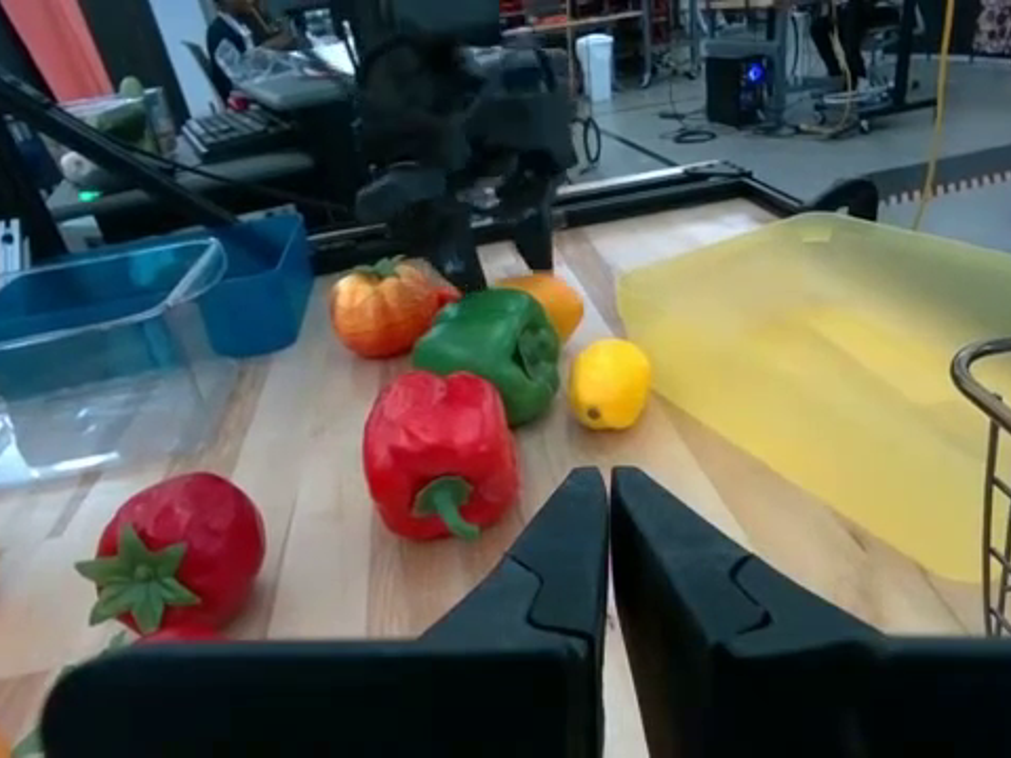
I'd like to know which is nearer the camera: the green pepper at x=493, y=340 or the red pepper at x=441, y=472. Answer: The red pepper is closer.
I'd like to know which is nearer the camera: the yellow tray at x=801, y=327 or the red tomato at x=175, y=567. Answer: The red tomato is closer.
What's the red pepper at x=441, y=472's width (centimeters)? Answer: Somewhere near 6.9 cm.
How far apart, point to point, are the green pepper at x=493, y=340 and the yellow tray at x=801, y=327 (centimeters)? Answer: The distance is about 23.0 cm.
